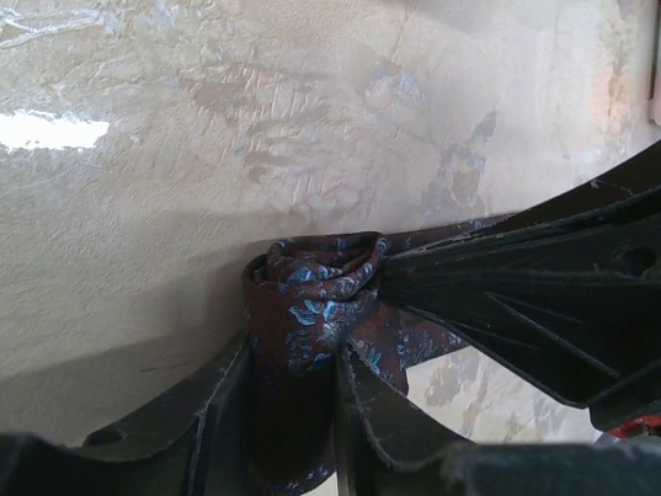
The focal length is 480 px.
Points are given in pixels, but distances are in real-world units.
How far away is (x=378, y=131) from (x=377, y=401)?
148mm

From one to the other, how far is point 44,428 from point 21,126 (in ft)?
0.258

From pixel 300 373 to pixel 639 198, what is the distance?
0.336ft

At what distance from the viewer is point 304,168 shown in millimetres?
183

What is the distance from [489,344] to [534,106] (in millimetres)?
223

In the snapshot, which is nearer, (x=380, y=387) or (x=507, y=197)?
(x=380, y=387)

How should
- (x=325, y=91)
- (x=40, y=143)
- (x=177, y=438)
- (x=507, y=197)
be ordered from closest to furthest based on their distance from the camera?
(x=177, y=438), (x=40, y=143), (x=325, y=91), (x=507, y=197)

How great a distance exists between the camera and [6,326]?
0.116 meters

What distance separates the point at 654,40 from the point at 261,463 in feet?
2.024

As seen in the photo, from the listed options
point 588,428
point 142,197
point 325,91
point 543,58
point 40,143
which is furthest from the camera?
point 588,428

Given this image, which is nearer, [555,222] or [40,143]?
[40,143]

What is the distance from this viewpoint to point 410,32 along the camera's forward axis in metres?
0.223

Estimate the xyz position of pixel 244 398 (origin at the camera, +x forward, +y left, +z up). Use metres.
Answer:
(0.115, 0.021, -0.037)

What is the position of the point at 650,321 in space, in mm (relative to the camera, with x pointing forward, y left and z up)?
(139, -93, -21)

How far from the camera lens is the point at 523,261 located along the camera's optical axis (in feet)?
0.463

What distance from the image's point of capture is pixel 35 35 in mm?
116

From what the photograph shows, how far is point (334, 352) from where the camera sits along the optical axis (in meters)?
0.124

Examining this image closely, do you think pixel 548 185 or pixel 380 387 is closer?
pixel 380 387

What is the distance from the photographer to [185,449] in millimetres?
67

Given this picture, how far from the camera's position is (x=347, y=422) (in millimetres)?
84

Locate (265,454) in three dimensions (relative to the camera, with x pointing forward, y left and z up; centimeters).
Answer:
(12.7, 1.8, -5.6)

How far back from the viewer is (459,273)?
151 mm

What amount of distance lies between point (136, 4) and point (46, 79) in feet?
0.112
